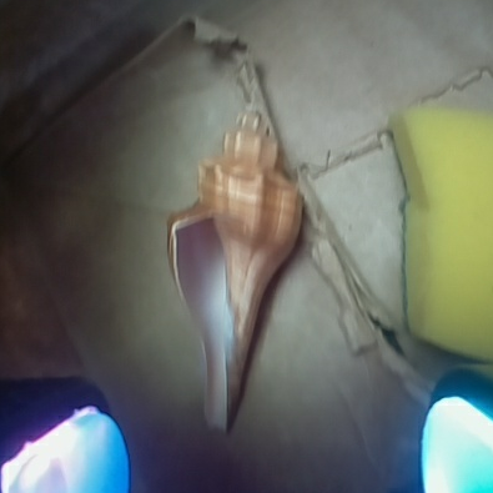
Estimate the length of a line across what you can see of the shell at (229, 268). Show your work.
Real span ≈ 2.7 cm
Edges: (168, 247), (268, 282)
Span in pixels = √((268 - 168)² + (282 - 247)²) = 106 px
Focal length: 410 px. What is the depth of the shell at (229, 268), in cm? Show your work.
Depth = focal length × real span / span in pixels = 410 × 2.7 / 106 = 10.4 cm
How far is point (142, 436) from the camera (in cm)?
12.4
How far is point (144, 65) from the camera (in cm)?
12.9
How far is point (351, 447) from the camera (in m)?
0.110
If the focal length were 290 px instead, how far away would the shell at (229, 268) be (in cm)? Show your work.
Depth = focal length × real span / span in pixels = 290 × 2.7 / 106 = 7.4 cm
